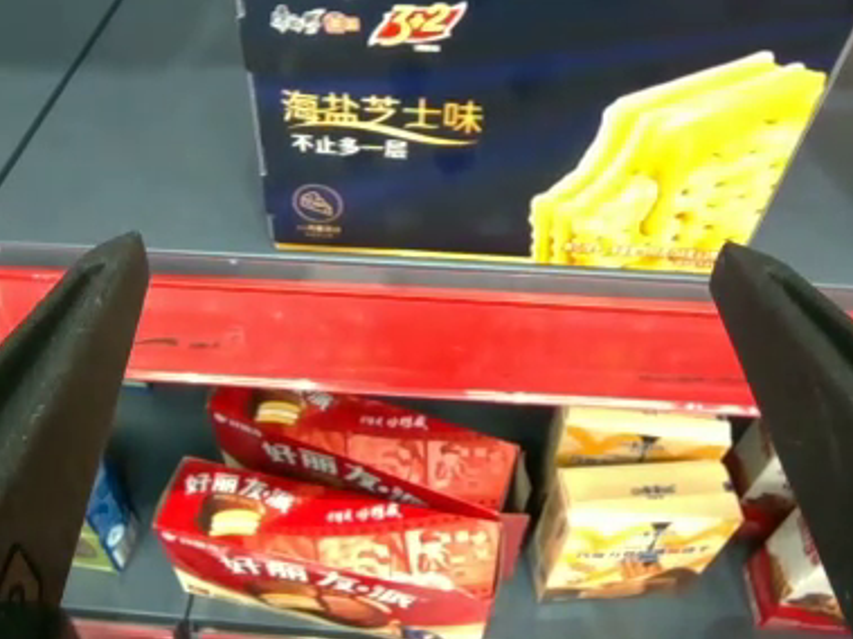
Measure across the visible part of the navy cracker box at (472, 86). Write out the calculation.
Real size ≈ 15.2 cm
Edge pixels: (249, 76), (818, 102)
Apparent size = √((818 - 249)² + (102 - 76)²) = 570 px
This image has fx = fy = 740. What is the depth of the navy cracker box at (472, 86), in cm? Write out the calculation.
Distance from the camera = focal length · real size / apparent size = 740 · 15.2 / 570 = 19.7 cm
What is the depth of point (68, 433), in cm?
9.0
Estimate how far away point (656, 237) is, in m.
0.229
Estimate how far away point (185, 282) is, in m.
0.246
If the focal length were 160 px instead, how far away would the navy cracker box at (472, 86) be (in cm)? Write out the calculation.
Distance from the camera = focal length · real size / apparent size = 160 · 15.2 / 570 = 4.3 cm
